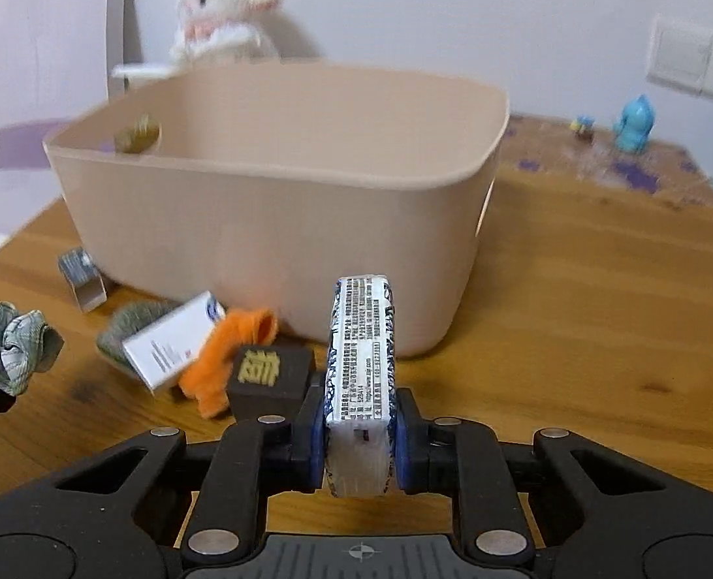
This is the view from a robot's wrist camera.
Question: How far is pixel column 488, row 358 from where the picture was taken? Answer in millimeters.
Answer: Approx. 272mm.

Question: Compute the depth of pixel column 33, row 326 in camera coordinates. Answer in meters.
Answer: Approx. 0.191m.

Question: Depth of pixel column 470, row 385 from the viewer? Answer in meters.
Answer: Approx. 0.258m.

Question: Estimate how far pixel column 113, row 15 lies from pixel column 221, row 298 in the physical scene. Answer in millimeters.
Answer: Approx. 608mm.

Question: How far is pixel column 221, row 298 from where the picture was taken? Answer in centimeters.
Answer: Approx. 27.5cm.

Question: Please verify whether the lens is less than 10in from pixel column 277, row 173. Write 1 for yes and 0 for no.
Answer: 1

